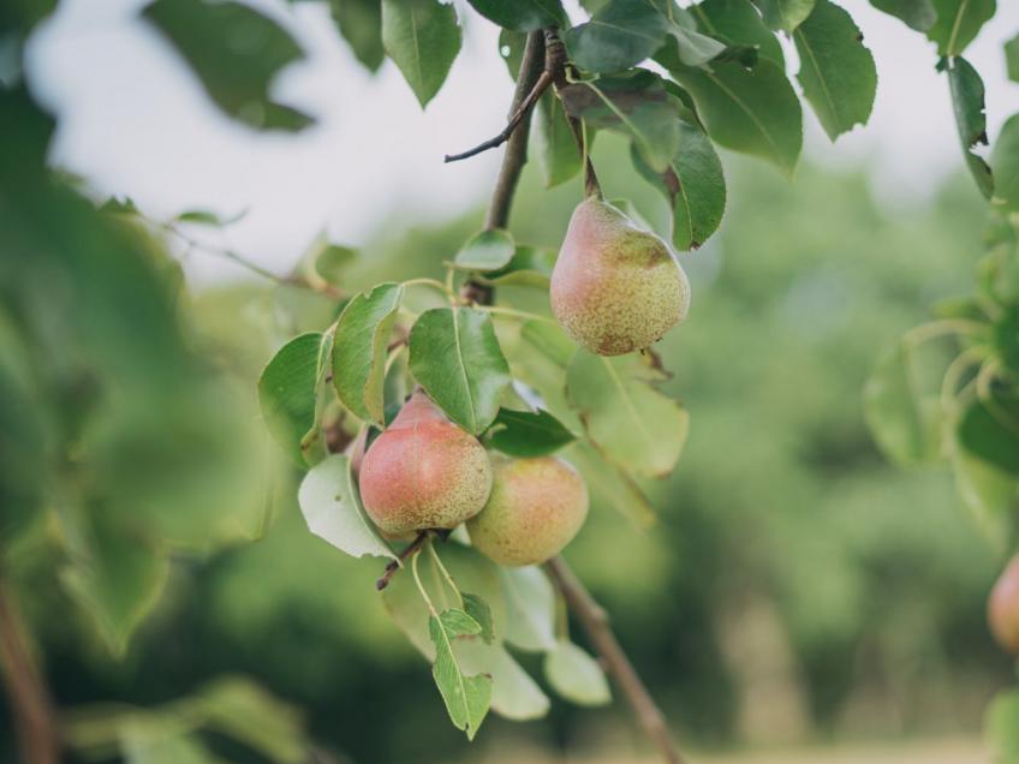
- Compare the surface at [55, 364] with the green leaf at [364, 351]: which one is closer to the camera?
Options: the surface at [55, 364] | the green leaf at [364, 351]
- the surface at [55, 364]
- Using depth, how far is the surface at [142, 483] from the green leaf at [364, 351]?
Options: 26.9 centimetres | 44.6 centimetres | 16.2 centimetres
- 26.9 centimetres
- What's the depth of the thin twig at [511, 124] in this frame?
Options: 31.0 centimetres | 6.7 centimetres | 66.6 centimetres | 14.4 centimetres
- 66.6 centimetres
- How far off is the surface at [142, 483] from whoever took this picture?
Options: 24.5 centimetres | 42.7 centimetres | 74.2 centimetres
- 42.7 centimetres
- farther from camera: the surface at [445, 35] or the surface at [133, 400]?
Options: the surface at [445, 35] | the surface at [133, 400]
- the surface at [445, 35]
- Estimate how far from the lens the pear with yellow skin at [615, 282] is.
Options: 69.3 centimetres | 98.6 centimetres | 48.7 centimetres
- 69.3 centimetres
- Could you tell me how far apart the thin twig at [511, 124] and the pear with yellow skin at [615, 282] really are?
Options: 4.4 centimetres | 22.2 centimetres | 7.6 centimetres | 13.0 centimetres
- 7.6 centimetres
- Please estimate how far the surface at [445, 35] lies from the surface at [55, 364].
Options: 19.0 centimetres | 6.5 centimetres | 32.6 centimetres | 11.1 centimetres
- 32.6 centimetres
